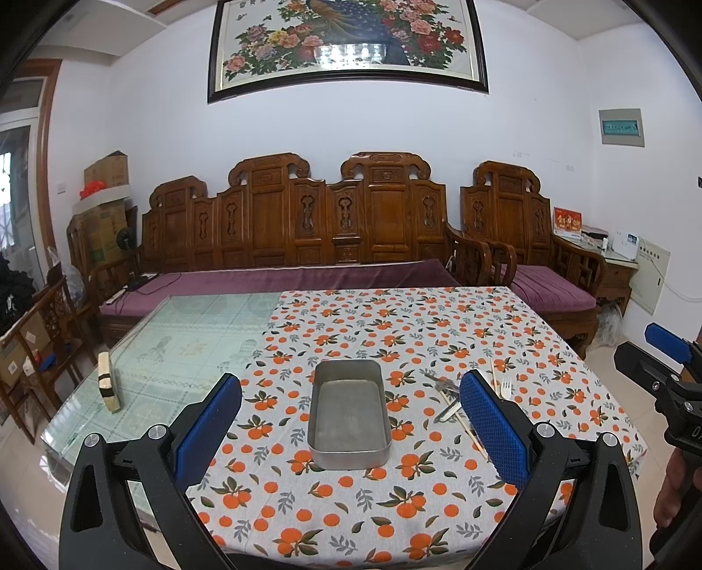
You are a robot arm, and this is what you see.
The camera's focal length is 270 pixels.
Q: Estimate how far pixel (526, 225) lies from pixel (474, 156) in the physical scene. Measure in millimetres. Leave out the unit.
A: 560
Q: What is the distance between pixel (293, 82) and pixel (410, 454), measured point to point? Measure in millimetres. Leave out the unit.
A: 1836
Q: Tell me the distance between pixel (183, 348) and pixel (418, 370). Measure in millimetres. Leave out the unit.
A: 616
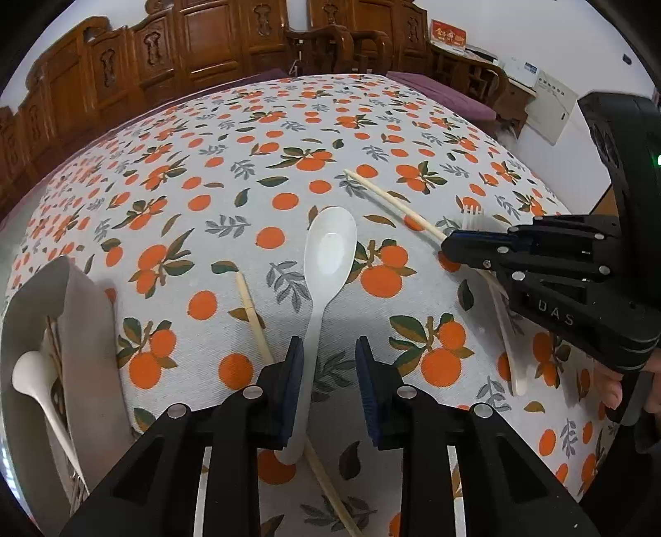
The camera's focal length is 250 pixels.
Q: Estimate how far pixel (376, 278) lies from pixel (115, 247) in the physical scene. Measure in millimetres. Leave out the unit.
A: 229
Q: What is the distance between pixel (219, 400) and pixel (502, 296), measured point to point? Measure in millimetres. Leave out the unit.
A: 204
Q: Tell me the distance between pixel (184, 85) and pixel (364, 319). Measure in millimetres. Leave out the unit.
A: 1183
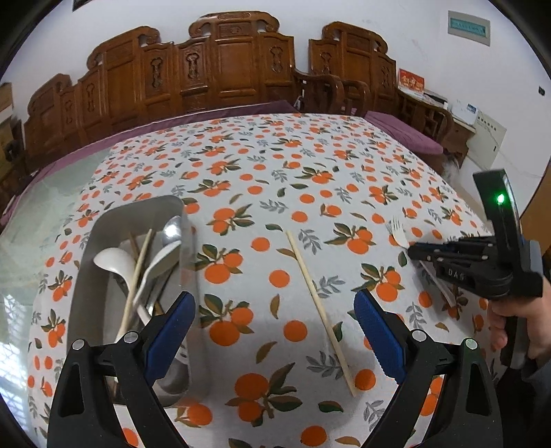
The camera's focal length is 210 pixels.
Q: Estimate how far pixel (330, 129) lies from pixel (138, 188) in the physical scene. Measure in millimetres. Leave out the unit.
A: 491
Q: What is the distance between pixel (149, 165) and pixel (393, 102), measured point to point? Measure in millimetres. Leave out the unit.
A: 1626
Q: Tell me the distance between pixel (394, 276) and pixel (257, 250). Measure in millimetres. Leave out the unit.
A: 163
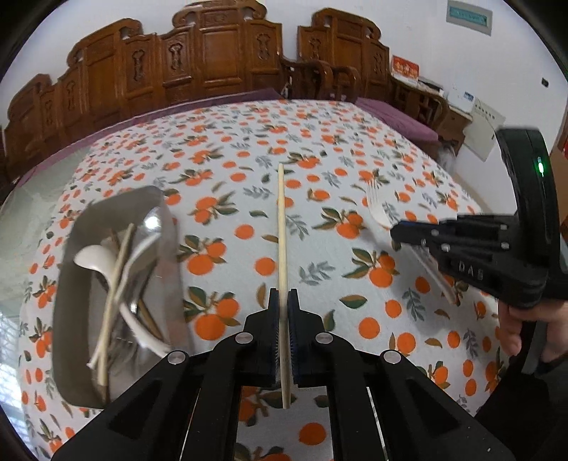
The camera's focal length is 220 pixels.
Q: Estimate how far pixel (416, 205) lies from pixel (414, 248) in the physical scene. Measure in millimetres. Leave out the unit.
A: 151
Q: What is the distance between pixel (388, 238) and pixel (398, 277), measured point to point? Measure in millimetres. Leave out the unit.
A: 55
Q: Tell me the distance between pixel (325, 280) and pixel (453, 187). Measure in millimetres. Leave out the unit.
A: 385
